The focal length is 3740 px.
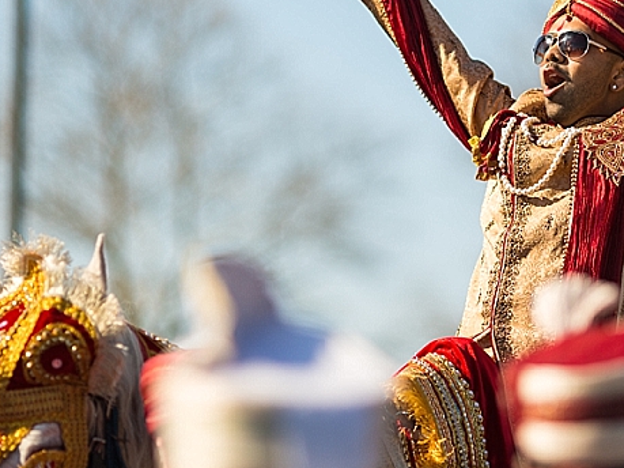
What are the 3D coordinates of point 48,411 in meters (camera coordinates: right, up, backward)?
(-0.58, -0.39, -8.25)

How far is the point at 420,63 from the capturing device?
1108cm

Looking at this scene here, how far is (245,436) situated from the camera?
559cm

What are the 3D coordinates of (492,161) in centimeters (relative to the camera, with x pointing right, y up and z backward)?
(51, 21, -1057)

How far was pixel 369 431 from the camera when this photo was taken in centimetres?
564

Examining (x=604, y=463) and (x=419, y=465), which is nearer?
(x=604, y=463)

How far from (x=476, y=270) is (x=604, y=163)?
659mm

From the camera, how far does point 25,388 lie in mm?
8247

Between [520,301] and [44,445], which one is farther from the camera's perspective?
[520,301]

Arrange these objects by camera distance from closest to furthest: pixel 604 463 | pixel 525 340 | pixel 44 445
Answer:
pixel 604 463 < pixel 44 445 < pixel 525 340

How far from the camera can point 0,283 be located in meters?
9.19

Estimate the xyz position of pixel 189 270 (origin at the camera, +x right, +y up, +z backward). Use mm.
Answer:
(-205, -60, -6252)

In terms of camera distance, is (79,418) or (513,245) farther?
(513,245)

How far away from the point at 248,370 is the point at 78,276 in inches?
119

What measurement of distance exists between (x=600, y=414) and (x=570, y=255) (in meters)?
4.35

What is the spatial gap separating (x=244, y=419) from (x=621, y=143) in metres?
4.65

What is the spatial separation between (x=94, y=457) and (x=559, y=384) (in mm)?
2777

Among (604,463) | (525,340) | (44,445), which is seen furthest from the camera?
(525,340)

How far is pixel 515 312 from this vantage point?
1011 cm

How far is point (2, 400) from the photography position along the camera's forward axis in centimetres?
821

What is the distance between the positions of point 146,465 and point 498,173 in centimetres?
230

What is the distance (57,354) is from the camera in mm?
8325

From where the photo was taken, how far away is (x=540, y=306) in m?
6.56
